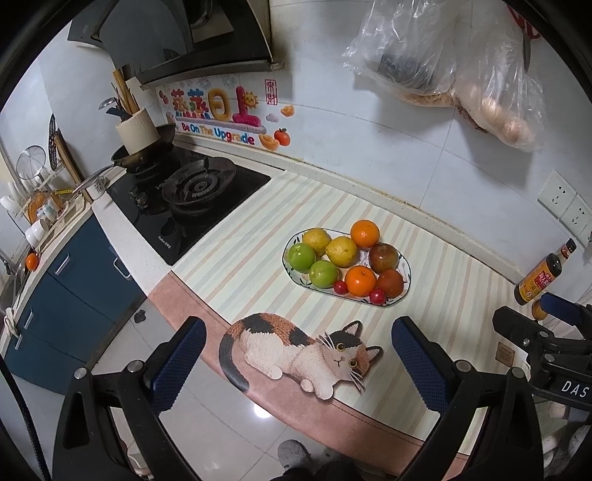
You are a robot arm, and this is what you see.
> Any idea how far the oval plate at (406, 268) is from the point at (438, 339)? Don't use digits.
One hundred seventy-one millimetres.
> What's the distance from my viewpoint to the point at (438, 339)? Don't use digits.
Three hundred seventy-eight millimetres.
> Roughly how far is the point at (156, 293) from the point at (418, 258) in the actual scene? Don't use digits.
Six hundred thirty-five millimetres.
